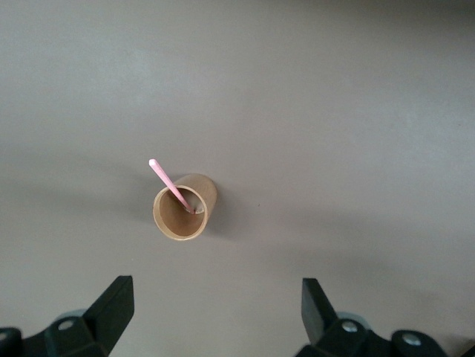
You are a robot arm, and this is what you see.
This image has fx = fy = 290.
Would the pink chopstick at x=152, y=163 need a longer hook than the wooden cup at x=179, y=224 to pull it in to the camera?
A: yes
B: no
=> B
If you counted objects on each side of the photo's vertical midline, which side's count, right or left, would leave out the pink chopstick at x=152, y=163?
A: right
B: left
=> A
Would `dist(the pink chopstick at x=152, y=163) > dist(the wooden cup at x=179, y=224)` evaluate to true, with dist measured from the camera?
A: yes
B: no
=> B
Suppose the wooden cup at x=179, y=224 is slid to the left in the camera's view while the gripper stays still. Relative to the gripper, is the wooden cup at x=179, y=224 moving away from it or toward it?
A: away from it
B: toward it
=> A
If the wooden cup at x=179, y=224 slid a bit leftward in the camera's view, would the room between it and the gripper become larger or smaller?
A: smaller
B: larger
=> B
